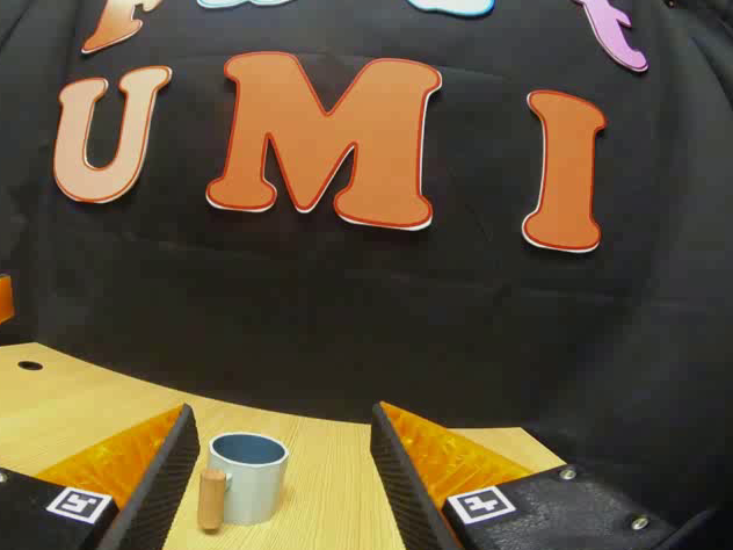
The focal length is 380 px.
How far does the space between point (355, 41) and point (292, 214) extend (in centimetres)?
36.2

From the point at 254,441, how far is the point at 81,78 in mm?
887

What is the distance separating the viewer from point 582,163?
1.761 ft

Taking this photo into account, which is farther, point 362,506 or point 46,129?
point 46,129

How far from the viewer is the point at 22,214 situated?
574mm

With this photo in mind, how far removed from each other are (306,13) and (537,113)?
1.465 feet

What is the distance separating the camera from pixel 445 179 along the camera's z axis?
0.562 m

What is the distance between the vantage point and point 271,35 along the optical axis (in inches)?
21.59

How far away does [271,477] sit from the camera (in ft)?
0.919

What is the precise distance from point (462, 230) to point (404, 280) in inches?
4.91

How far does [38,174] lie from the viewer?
57.2 cm

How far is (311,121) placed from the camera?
0.557 meters

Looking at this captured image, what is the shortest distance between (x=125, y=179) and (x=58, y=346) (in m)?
0.463

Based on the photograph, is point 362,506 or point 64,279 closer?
point 362,506

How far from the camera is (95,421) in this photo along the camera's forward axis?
374mm

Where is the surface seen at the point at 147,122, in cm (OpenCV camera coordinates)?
(-38.6, -33.1, 57.3)

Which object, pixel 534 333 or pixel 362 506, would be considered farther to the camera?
pixel 534 333

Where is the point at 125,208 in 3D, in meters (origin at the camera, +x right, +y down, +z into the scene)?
(-0.435, -0.146, 0.594)

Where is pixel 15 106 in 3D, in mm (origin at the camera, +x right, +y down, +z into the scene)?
(-784, -476, 523)

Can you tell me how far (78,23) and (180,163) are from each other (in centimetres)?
58.1

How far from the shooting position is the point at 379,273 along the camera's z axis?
0.589 metres
